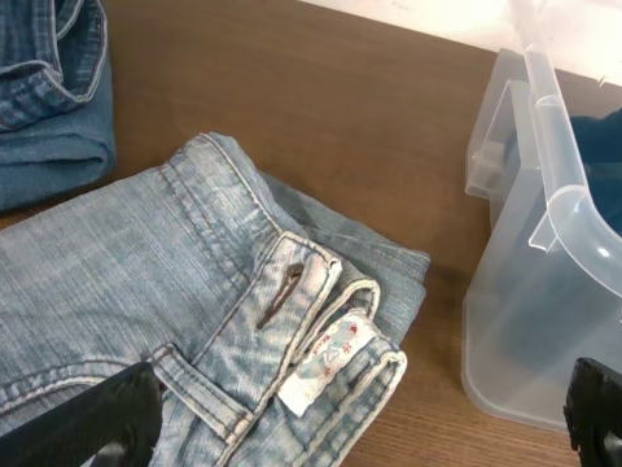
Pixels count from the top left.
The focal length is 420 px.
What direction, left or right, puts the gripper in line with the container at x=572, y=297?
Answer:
right
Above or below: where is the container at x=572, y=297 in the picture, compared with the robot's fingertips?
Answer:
above
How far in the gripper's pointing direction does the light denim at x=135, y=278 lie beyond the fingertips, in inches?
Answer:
3.6
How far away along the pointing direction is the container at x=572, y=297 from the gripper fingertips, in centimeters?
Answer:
5.2
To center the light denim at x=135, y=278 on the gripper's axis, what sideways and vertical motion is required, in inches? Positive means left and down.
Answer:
(+4.1, +1.2)
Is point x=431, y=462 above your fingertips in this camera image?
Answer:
no
